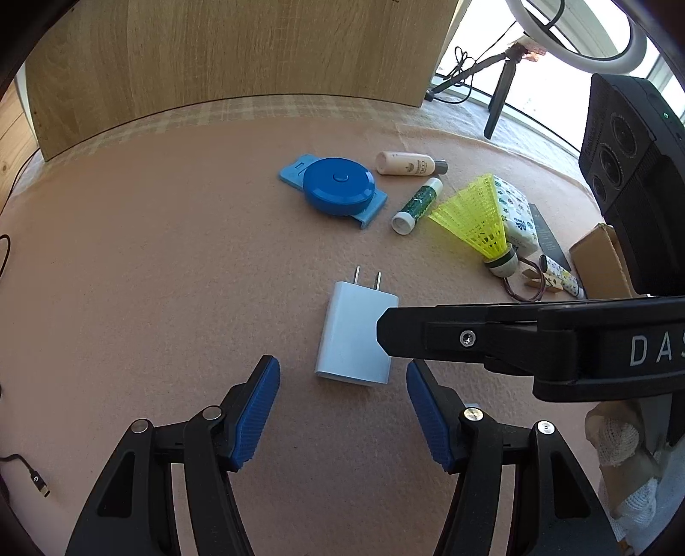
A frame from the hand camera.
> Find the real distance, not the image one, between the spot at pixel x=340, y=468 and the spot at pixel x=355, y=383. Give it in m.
0.048
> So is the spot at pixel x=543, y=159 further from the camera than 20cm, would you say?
yep
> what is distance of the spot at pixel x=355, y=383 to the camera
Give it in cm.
12.6
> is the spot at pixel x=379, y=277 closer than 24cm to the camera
yep
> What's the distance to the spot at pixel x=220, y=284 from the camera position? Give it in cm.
14.0
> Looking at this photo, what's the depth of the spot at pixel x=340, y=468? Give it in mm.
115
